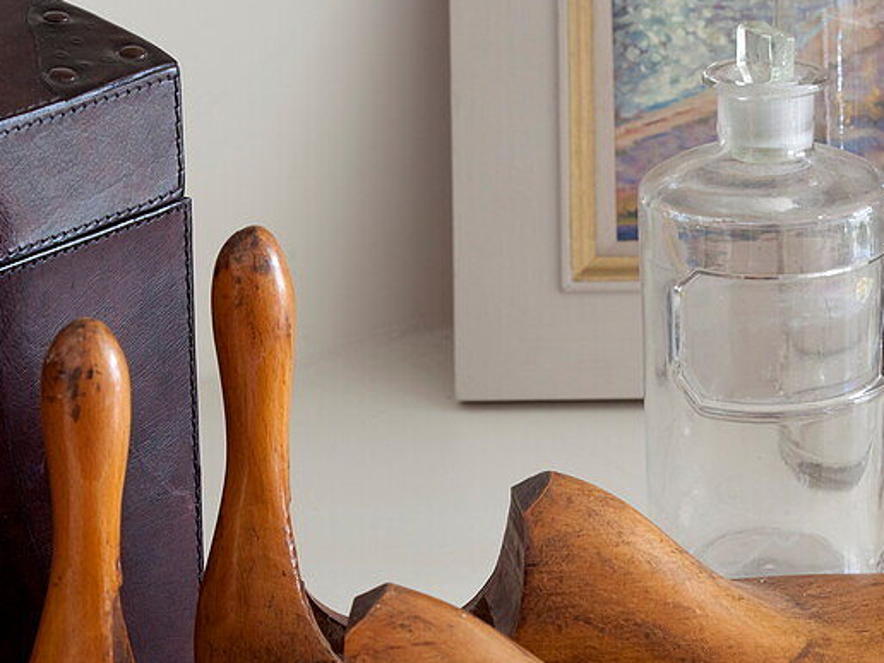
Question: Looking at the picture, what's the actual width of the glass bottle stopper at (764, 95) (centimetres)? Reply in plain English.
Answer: Something like 3.2 cm.

